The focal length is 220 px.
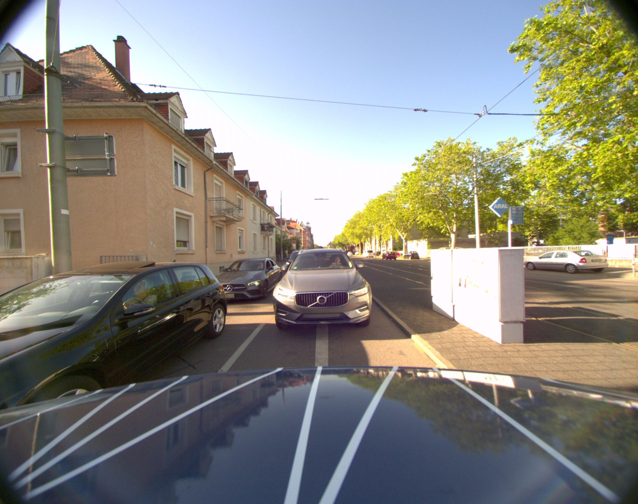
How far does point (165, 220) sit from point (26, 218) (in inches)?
198

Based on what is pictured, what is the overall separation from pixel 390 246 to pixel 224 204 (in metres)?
61.6

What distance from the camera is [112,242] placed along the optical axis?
9.23 metres

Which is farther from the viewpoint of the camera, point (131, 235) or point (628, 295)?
point (131, 235)

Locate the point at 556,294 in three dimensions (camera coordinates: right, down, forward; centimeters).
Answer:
(759, 127, 718)

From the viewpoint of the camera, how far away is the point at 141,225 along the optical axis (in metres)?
9.23

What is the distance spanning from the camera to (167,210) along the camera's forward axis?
10605 millimetres

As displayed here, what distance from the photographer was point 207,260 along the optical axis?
13935mm

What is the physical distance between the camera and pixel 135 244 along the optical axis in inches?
365

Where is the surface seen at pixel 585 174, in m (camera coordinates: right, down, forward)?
(16.48, -4.98, 13.94)

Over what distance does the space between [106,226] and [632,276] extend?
976 inches

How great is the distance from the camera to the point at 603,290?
25.1 feet

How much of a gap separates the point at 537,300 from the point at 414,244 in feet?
152

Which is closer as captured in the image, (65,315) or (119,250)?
(65,315)

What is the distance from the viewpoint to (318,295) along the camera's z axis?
12.7ft

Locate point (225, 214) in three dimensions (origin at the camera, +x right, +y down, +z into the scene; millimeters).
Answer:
(-6135, -2556, 14457)

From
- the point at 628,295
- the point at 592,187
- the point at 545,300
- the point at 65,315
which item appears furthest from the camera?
the point at 592,187

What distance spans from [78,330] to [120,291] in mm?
503

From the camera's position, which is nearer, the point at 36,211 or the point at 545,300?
the point at 545,300

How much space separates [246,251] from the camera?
21317 mm

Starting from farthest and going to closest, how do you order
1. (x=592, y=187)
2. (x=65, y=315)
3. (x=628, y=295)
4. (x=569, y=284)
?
(x=592, y=187)
(x=569, y=284)
(x=628, y=295)
(x=65, y=315)

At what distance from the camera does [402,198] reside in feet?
109

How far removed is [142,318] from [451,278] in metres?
5.09
